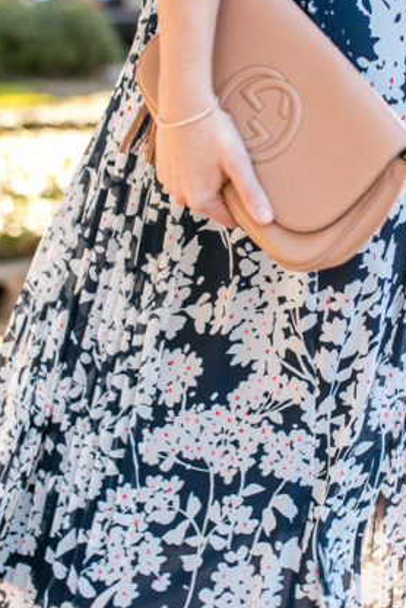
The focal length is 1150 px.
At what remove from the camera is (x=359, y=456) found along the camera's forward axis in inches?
62.3

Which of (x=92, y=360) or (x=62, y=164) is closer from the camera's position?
(x=92, y=360)

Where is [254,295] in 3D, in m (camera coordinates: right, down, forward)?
(0.07, -0.01, 1.52)

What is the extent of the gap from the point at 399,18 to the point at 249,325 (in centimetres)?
46

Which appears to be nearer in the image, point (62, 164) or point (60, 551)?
point (60, 551)

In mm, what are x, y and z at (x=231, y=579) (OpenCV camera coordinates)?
(39, 375, 1575)

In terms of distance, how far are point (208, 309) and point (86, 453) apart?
0.27 m

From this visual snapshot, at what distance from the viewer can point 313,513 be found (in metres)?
1.56

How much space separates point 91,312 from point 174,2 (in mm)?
463

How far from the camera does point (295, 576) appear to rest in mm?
1565

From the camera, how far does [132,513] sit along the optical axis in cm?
158

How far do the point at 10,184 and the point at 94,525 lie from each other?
4.66 metres

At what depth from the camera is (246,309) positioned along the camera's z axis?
152 cm

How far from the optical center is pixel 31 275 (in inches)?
67.9

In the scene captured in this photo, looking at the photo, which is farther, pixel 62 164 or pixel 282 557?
pixel 62 164

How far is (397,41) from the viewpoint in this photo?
4.96 feet

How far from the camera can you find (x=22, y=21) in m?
14.7

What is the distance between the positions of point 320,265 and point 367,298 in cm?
26

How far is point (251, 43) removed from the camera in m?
1.37

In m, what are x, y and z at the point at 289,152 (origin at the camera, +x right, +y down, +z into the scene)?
(0.10, -0.18, 1.33)

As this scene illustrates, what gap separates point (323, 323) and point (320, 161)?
29 centimetres
